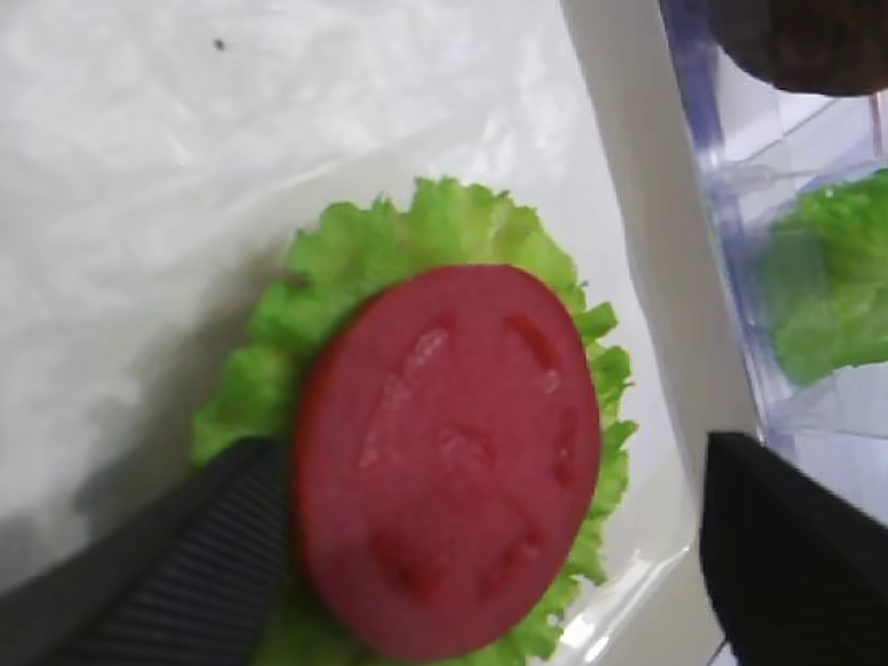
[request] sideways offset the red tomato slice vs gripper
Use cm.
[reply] Something like 0.9 centimetres left.
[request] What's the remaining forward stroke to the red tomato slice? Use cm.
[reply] Estimated 3.7 centimetres.
